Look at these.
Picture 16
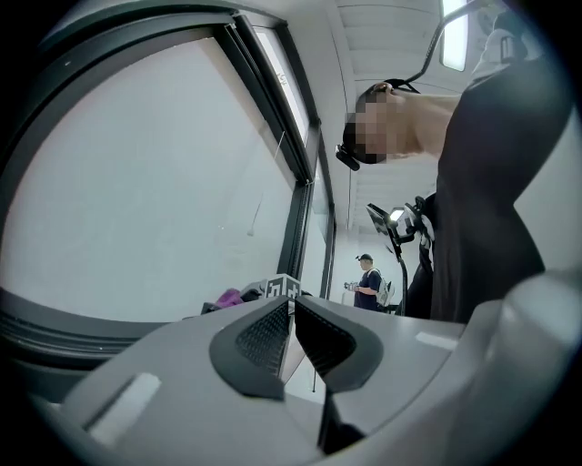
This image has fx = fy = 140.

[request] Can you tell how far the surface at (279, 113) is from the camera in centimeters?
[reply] The range from the camera to the surface at (279, 113) is 43.5 centimeters.
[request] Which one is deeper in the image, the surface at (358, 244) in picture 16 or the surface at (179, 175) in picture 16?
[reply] Between the surface at (358, 244) in picture 16 and the surface at (179, 175) in picture 16, the one that lies farther from the camera is the surface at (358, 244) in picture 16.
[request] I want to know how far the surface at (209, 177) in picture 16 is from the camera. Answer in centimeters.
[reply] From the lens, the surface at (209, 177) in picture 16 is about 31.1 centimeters away.
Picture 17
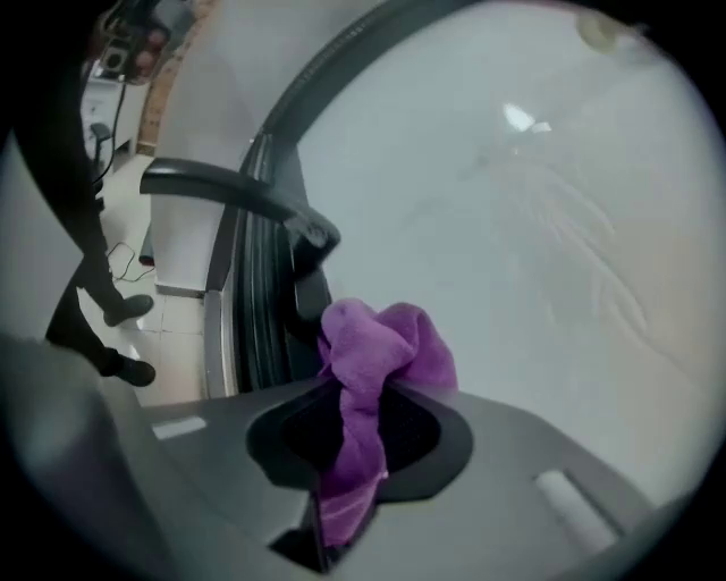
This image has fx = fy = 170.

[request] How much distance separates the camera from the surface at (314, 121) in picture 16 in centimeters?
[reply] The camera is separated from the surface at (314, 121) in picture 16 by 119.2 centimeters.
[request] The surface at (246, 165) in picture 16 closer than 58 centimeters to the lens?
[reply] yes
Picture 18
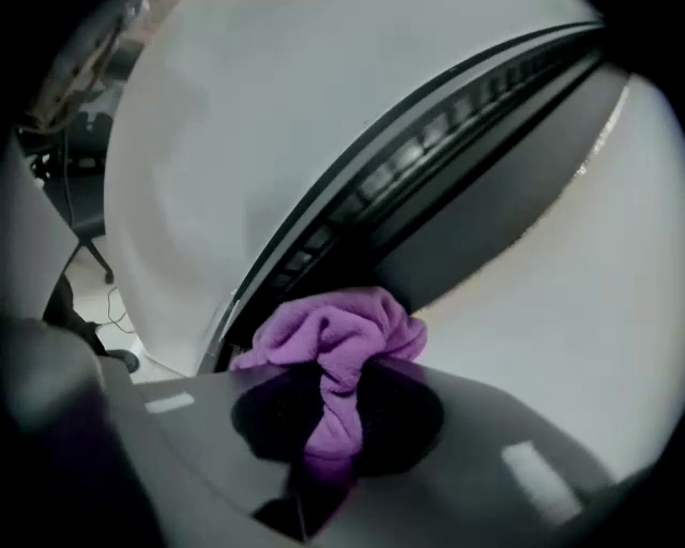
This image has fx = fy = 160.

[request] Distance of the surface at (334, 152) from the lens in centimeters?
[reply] The surface at (334, 152) sits 11.9 centimeters from the camera.
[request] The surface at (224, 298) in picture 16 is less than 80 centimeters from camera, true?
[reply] yes
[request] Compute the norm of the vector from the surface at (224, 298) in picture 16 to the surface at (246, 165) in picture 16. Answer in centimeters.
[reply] The real-world distance between the surface at (224, 298) in picture 16 and the surface at (246, 165) in picture 16 is approximately 43.3 centimeters.
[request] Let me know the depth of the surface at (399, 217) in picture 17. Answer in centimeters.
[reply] The camera sees the surface at (399, 217) in picture 17 at a depth of 15.9 centimeters.
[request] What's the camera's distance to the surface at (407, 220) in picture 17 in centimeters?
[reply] Measured from the camera, the surface at (407, 220) in picture 17 is 15.3 centimeters away.
